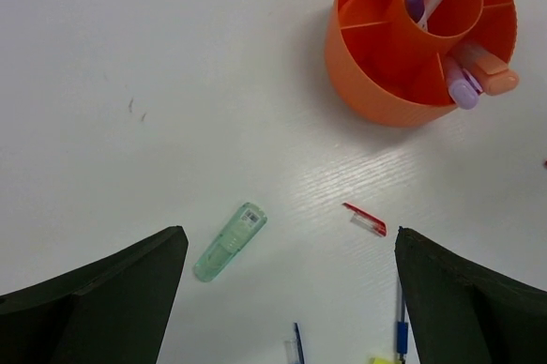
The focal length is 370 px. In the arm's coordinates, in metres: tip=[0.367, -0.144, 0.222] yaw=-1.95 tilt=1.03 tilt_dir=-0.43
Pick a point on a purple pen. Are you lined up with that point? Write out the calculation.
Purple pen: at (413, 0)
Spot straight below the gripper: (278, 243)
Error right in the image ≈ 0.086 m
Error up in the image ≈ 0.156 m
Image right, in the arm's axes = (cos(yaw), sin(yaw)) = (cos(-1.95), sin(-1.95)) = (-0.370, -0.929)
Image up, in the arm's axes = (-sin(yaw), cos(yaw)) = (0.929, -0.370)
Move = error right * image right + error up * image up = 0.086 * (-0.370, -0.929) + 0.156 * (0.929, -0.370) = (0.113, -0.138) m
New position = tip + move = (0.367, -0.144) + (0.113, -0.138) = (0.480, -0.282) m
Length of the move = sqrt(0.113^2 + (-0.138)^2) = 0.178 m
Lined up (within 0.02 m)? 0.178 >= 0.02, so no
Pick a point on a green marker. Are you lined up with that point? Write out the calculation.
Green marker: at (229, 241)
Spot straight below the gripper: (278, 243)
Error right in the image ≈ -0.046 m
Error up in the image ≈ 0.001 m
Image right, in the arm's axes = (cos(yaw), sin(yaw)) = (cos(-1.95), sin(-1.95)) = (-0.370, -0.929)
Image up, in the arm's axes = (-sin(yaw), cos(yaw)) = (0.929, -0.370)
Move = error right * image right + error up * image up = -0.046 * (-0.370, -0.929) + 0.001 * (0.929, -0.370) = (0.018, 0.042) m
New position = tip + move = (0.367, -0.144) + (0.018, 0.042) = (0.385, -0.102) m
Length of the move = sqrt(0.018^2 + 0.042^2) = 0.046 m
Lined up (within 0.02 m)? 0.046 >= 0.02, so no
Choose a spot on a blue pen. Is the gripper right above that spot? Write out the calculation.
Blue pen: at (402, 331)
Spot straight below the gripper: (278, 243)
Error right in the image ≈ 0.119 m
Error up in the image ≈ -0.086 m
Image right, in the arm's axes = (cos(yaw), sin(yaw)) = (cos(-1.95), sin(-1.95)) = (-0.370, -0.929)
Image up, in the arm's axes = (-sin(yaw), cos(yaw)) = (0.929, -0.370)
Move = error right * image right + error up * image up = 0.119 * (-0.370, -0.929) + (-0.086) * (0.929, -0.370) = (-0.124, -0.079) m
New position = tip + move = (0.367, -0.144) + (-0.124, -0.079) = (0.243, -0.223) m
Length of the move = sqrt((-0.124)^2 + (-0.079)^2) = 0.147 m
Lined up (within 0.02 m)? 0.147 >= 0.02, so no
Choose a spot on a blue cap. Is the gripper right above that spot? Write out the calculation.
Blue cap: at (296, 351)
Spot straight below the gripper: (278, 243)
Error right in the image ≈ 0.017 m
Error up in the image ≈ -0.102 m
Image right, in the arm's axes = (cos(yaw), sin(yaw)) = (cos(-1.95), sin(-1.95)) = (-0.370, -0.929)
Image up, in the arm's axes = (-sin(yaw), cos(yaw)) = (0.929, -0.370)
Move = error right * image right + error up * image up = 0.017 * (-0.370, -0.929) + (-0.102) * (0.929, -0.370) = (-0.101, 0.022) m
New position = tip + move = (0.367, -0.144) + (-0.101, 0.022) = (0.266, -0.122) m
Length of the move = sqrt((-0.101)^2 + 0.022^2) = 0.103 m
Lined up (within 0.02 m)? 0.103 >= 0.02, so no
